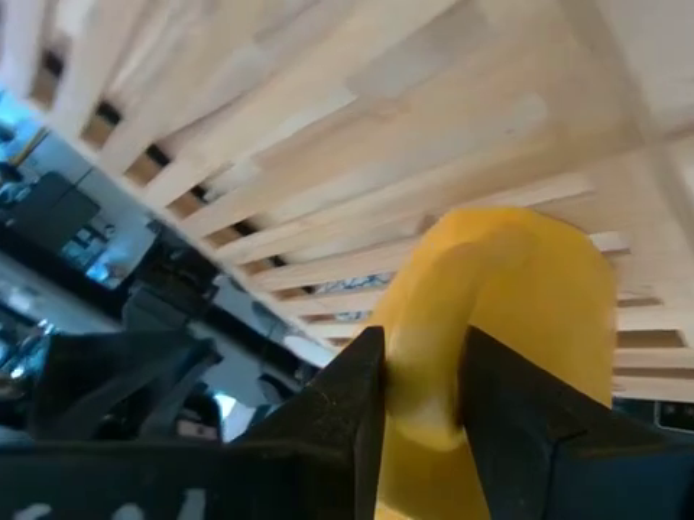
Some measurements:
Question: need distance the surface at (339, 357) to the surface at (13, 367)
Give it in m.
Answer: 0.233 m.

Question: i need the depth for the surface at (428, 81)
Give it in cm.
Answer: 12.9 cm.

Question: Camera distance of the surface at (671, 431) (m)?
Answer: 0.451 m.

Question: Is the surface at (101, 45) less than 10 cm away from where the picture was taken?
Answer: No.

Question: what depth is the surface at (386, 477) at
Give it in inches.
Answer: 3.8 in.

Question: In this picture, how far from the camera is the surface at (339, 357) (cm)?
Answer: 8.6 cm.

